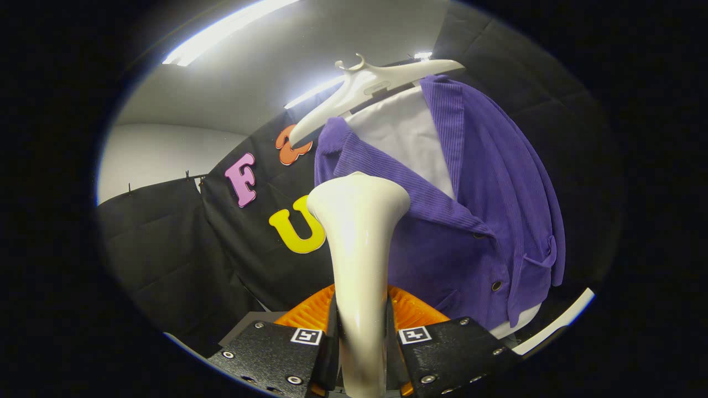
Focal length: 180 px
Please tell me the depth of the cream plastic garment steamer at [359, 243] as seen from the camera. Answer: 105 millimetres.
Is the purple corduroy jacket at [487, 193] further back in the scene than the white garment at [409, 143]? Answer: Nope.
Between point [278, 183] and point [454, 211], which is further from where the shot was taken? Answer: Point [278, 183].
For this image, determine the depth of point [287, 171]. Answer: 871 millimetres.
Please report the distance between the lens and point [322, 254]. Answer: 865 millimetres.
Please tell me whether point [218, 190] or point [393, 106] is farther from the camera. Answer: Point [218, 190].
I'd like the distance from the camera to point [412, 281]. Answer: 246 millimetres.
